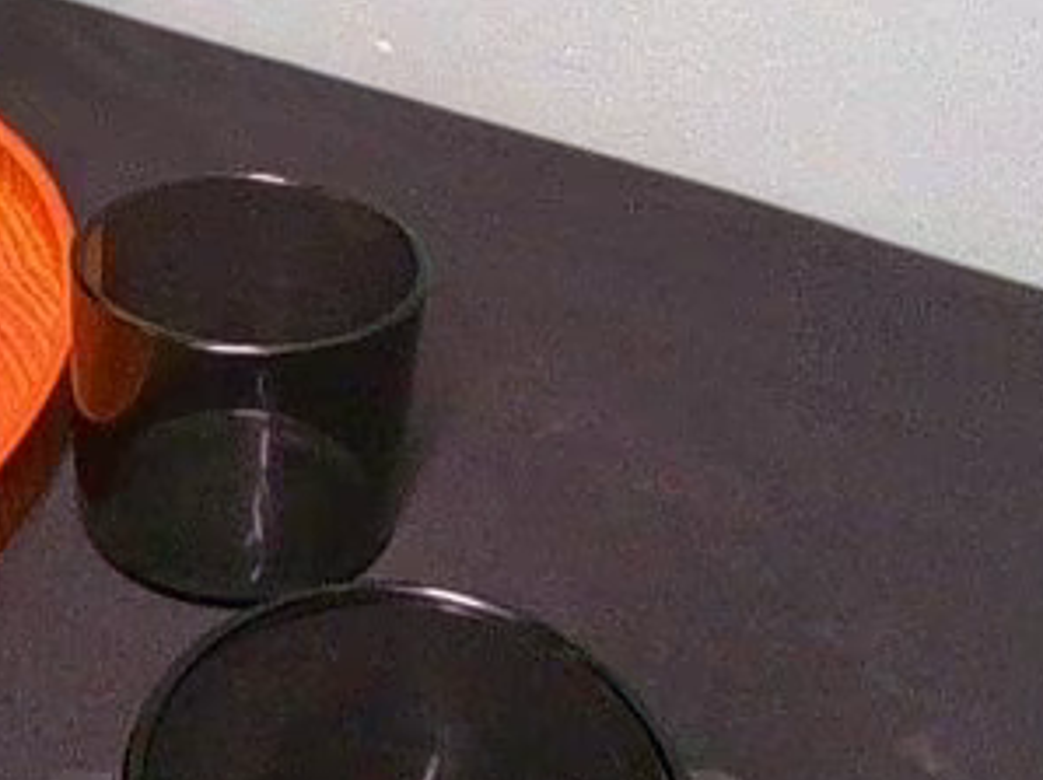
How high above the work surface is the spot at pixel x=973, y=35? Roughly 2.4 inches
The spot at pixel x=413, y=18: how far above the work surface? Roughly 1.0 inches
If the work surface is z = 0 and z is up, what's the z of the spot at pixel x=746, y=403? Roughly 0.0 inches
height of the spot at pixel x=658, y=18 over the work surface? Roughly 1.8 inches
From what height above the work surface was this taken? Roughly 7.2 inches
